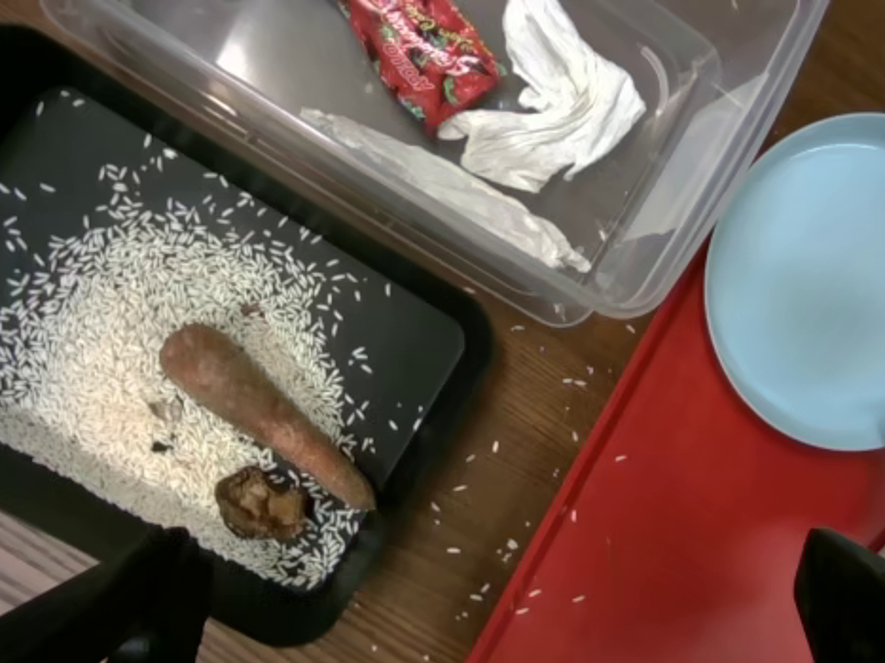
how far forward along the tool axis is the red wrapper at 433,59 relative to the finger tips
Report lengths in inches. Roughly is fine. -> 11
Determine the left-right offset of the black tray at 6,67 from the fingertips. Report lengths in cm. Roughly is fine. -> left 24
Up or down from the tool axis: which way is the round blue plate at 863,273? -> down
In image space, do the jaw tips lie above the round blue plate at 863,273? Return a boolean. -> False
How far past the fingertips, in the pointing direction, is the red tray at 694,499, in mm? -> 204
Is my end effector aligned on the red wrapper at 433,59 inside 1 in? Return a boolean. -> False
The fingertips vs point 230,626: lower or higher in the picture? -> Higher
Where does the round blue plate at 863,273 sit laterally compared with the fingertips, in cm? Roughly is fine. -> right 21
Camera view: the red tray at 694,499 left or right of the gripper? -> right
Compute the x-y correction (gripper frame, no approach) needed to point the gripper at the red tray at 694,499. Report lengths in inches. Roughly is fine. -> right 4, down 6
